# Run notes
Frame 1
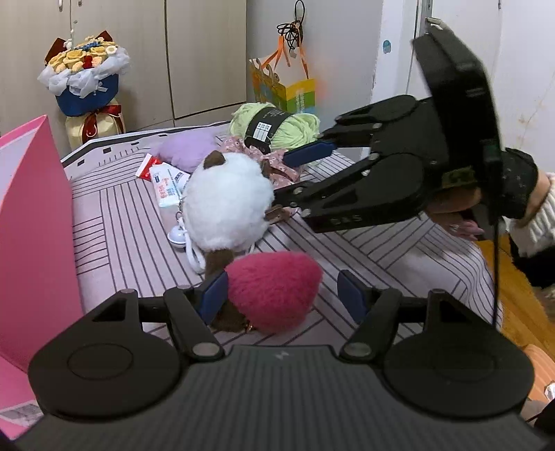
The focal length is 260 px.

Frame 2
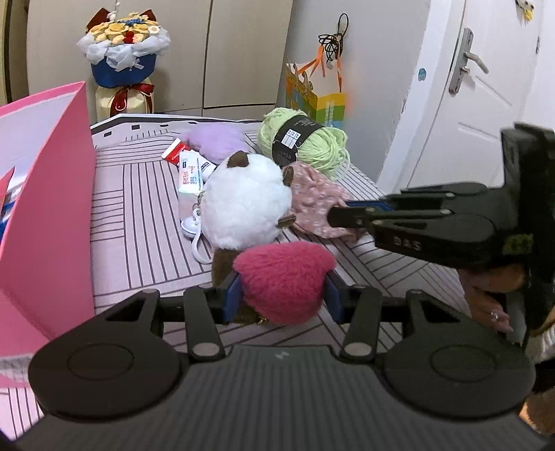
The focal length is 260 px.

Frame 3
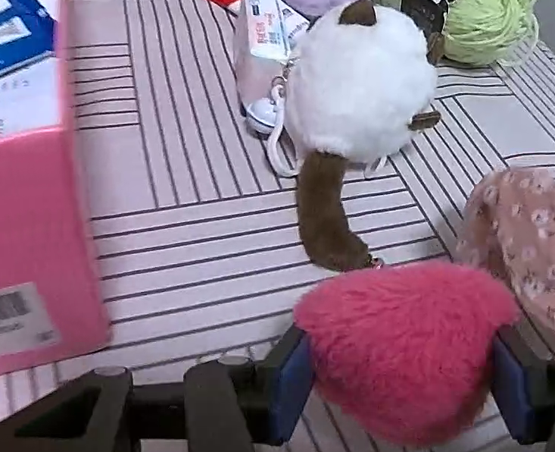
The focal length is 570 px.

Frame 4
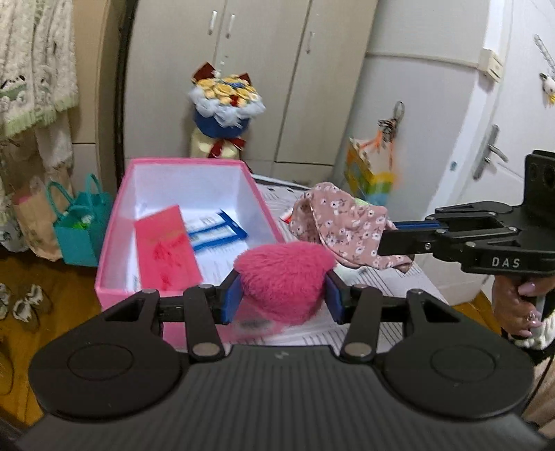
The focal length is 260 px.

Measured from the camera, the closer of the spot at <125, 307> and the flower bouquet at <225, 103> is the spot at <125, 307>.
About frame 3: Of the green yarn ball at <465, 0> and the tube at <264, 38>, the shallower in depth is the tube.
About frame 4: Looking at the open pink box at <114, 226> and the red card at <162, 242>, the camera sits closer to the open pink box.
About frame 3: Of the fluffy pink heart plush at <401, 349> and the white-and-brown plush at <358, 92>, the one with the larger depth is the white-and-brown plush.
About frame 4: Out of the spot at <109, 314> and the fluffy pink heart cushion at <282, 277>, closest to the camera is the spot at <109, 314>.
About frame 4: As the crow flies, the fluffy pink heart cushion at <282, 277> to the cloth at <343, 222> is 6 cm.
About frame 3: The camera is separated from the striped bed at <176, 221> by 25 cm.
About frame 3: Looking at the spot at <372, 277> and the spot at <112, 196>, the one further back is the spot at <112, 196>.
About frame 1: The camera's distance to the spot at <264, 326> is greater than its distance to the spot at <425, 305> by 6 cm.
